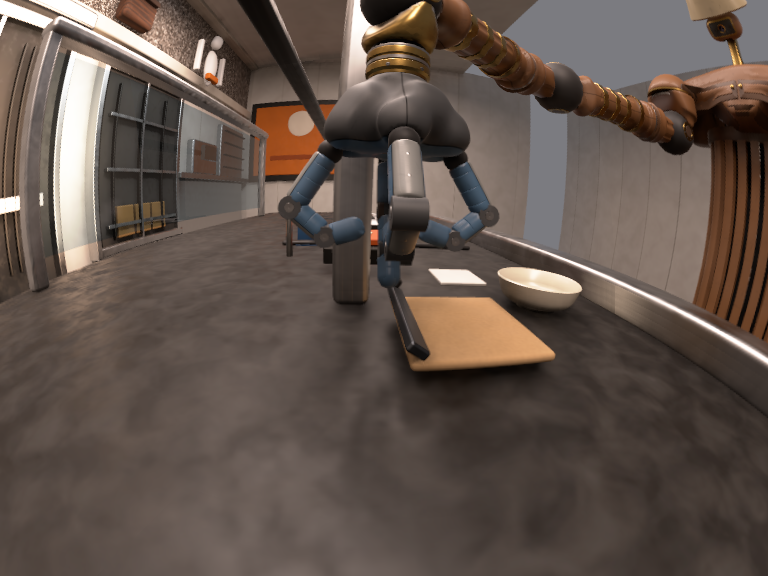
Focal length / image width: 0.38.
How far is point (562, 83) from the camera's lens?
377 mm

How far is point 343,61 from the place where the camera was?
29.7 cm

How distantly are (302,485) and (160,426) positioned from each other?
0.12 m

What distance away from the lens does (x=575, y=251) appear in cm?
487.5

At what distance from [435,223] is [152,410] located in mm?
288

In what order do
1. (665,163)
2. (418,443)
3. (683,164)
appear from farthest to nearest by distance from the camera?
(665,163) → (683,164) → (418,443)

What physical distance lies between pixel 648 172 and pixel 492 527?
511.5 centimetres

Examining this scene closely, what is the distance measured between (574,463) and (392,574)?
0.13 metres

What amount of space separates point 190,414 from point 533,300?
1.338 feet

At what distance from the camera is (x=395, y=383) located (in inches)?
9.25

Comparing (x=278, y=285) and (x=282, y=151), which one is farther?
(x=282, y=151)

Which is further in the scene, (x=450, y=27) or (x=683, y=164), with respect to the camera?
(x=683, y=164)

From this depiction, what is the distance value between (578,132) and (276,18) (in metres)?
6.18

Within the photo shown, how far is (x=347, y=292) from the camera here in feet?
1.27

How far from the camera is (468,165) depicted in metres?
0.24

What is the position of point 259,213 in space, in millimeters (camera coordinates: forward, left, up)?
(2108, 970, 581)

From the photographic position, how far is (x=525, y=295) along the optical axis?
1.230ft

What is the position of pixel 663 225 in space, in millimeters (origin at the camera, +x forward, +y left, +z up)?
(2752, -3934, 880)

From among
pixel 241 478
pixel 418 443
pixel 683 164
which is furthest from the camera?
pixel 683 164

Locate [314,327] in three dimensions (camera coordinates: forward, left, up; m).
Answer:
(0.329, 0.080, -0.045)

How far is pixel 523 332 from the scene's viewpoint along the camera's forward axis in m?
0.28

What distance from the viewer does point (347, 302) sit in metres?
0.39

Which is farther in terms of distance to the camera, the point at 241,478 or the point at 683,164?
the point at 683,164
